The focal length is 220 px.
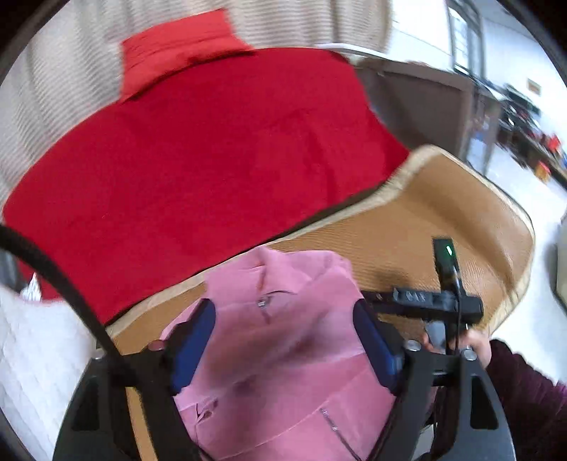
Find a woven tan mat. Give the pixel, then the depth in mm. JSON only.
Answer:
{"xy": [407, 227], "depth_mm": 543}

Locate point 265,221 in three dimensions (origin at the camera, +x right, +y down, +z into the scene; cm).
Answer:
(-4.3, -5.5, 52.8)

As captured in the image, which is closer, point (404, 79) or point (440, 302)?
point (440, 302)

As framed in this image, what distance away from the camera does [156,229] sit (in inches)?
17.34

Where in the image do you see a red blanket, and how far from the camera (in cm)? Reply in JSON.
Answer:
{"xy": [198, 159], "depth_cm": 45.4}

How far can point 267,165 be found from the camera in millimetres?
510

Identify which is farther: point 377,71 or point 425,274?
point 377,71

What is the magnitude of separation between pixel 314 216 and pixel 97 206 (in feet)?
1.857

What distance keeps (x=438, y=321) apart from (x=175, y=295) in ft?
1.683

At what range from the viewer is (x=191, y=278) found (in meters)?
0.483

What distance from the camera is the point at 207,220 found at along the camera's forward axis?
0.482m

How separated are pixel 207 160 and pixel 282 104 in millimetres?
251

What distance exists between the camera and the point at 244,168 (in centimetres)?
49.3

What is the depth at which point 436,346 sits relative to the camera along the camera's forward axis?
214 mm

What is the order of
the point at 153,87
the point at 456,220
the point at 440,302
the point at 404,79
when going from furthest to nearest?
the point at 404,79 > the point at 456,220 > the point at 153,87 > the point at 440,302

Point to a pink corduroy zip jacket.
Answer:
[283, 319]

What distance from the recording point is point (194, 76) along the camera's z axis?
398 millimetres

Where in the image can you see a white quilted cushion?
(35,354)

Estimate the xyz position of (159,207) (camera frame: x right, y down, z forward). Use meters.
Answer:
(-0.283, -0.083, 0.438)

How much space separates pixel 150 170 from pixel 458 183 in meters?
0.856

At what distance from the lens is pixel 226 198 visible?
1.611 ft
